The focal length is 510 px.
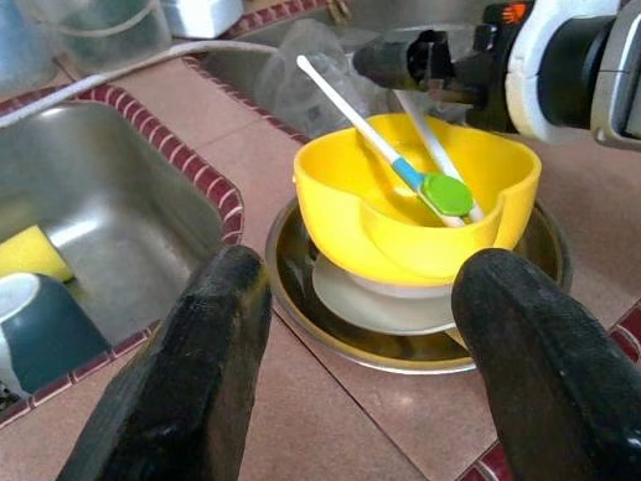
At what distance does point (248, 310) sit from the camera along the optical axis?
0.268 feet

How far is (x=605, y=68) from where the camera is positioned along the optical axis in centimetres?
18.6

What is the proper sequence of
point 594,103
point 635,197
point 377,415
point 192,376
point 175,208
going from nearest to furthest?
1. point 192,376
2. point 594,103
3. point 377,415
4. point 635,197
5. point 175,208

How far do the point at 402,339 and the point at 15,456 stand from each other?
0.179 metres

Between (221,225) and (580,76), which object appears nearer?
(580,76)

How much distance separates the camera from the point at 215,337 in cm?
6.9

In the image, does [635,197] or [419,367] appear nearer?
[419,367]

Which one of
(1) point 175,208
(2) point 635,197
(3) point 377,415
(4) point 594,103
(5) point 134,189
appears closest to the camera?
(4) point 594,103

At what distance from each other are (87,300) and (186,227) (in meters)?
0.148

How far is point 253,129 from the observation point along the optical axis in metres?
0.398

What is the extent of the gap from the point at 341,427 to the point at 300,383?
29 mm

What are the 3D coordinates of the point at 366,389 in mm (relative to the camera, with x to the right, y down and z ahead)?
(21, 68, 228)

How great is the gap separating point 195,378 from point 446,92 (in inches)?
8.64

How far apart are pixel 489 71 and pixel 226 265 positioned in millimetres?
190

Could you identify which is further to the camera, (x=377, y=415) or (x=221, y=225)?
(x=221, y=225)

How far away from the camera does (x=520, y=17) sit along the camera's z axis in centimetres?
22.0

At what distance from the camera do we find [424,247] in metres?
0.180

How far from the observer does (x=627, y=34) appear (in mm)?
179

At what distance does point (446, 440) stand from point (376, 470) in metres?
0.032

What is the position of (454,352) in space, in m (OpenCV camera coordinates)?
(0.057, 0.048, 0.211)

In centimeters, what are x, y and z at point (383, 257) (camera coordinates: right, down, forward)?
(2.4, 0.6, 19.4)

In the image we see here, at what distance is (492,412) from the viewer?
91 millimetres

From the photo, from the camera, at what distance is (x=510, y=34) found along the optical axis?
0.221 m
